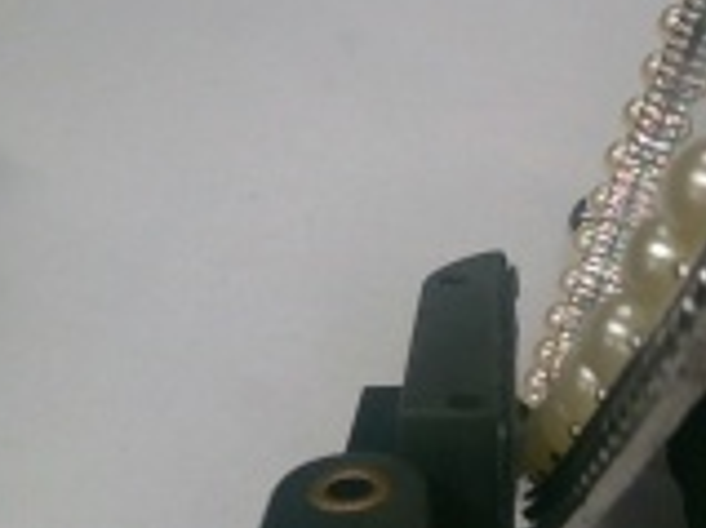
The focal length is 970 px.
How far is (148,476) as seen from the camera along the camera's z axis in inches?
6.91

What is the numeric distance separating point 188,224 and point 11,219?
0.151 ft

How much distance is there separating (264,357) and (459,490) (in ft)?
0.377

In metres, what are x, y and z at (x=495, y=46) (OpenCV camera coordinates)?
(0.035, -0.053, 0.234)

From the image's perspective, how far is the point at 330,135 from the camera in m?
0.227

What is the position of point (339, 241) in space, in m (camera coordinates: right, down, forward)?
(-0.002, -0.005, 0.202)

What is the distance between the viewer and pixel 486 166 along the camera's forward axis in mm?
206

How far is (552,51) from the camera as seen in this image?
0.227 metres

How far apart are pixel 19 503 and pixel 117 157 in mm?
92

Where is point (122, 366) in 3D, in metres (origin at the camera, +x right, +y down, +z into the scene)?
(-0.043, 0.020, 0.196)

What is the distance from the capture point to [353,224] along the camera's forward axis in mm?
205

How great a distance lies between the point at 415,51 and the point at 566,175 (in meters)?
0.063

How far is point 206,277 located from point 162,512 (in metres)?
0.054

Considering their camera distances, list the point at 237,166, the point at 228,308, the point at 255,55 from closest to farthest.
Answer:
the point at 228,308, the point at 237,166, the point at 255,55

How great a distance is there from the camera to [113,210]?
229 mm

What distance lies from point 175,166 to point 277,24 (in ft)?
0.184

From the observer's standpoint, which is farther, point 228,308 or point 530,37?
point 530,37

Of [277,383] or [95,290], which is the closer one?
[277,383]

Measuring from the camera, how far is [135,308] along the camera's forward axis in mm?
205

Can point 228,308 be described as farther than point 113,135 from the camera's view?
No

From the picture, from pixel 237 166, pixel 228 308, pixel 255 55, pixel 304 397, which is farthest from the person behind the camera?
pixel 255 55

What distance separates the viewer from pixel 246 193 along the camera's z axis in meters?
0.221

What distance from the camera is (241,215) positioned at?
0.710 ft
